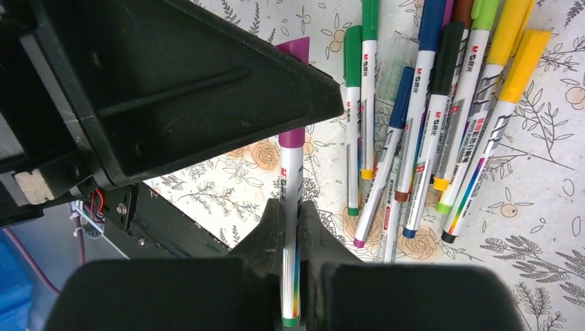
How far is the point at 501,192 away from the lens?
0.639 feet

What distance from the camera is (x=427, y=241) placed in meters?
0.22

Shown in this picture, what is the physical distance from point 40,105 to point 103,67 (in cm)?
2.1

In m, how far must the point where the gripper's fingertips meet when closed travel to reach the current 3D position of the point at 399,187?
0.09

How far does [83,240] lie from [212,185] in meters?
0.30

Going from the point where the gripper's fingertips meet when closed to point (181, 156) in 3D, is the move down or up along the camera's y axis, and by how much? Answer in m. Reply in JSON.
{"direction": "up", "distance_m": 0.022}

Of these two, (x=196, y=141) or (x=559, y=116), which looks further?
(x=559, y=116)

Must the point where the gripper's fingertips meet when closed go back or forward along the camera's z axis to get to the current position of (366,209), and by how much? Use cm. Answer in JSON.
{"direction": "forward", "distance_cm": 8.1}

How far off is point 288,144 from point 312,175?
139mm

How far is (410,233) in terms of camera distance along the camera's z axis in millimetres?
209

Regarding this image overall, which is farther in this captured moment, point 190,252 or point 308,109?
point 190,252

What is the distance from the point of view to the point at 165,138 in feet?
0.34

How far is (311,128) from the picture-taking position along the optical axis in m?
0.25

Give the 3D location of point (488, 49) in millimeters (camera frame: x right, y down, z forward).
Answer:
(119, -73, 181)

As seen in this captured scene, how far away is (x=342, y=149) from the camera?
240 mm

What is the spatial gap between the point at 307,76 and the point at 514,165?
16.2 centimetres

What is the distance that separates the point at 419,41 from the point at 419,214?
11.3cm

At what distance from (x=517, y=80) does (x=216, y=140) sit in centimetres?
17.4

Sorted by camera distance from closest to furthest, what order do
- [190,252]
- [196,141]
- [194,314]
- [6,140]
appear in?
1. [194,314]
2. [6,140]
3. [196,141]
4. [190,252]

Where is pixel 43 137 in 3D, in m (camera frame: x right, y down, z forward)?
(-0.075, -0.009, 0.088)

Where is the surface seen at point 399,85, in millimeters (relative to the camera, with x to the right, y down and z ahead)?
(71, -57, 203)

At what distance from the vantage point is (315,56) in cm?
23.5

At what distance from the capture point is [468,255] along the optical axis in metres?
0.21

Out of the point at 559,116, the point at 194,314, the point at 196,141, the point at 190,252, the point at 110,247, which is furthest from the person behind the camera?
the point at 110,247

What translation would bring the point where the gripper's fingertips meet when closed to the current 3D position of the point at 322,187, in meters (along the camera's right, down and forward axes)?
(0.024, -0.003, 0.105)

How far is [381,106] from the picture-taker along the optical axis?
0.22m

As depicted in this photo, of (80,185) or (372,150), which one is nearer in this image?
(80,185)
